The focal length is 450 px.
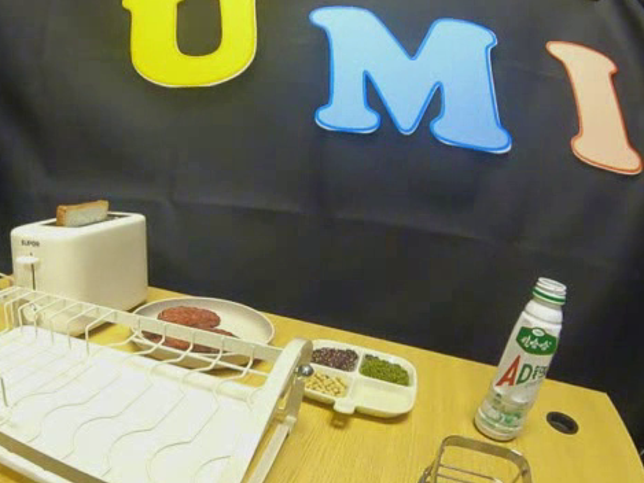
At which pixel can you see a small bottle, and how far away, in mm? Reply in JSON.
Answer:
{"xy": [521, 361], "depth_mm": 442}

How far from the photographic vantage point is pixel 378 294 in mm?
808

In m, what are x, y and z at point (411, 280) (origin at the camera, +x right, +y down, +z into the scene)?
(0.162, 0.071, 0.799)

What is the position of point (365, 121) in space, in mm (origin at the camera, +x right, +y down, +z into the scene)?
(94, -242, 781)

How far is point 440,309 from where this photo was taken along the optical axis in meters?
0.793

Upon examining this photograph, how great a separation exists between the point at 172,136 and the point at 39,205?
0.368 m

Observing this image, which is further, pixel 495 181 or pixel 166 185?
pixel 166 185

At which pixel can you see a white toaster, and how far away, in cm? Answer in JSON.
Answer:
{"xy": [81, 255], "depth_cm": 50.7}

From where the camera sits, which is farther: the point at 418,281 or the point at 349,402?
the point at 418,281

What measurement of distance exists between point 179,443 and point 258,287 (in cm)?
51.4

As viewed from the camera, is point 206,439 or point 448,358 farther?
point 448,358

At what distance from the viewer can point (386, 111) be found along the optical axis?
0.774m

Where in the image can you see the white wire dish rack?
(67, 402)

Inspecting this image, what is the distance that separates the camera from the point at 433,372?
0.625 m

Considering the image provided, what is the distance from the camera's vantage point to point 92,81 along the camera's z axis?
0.823 m

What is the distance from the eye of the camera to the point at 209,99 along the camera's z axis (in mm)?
807

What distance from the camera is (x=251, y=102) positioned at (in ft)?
2.624

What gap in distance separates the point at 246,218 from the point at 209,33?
0.432m

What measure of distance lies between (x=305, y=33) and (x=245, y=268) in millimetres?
532

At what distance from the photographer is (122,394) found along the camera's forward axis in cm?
38.9
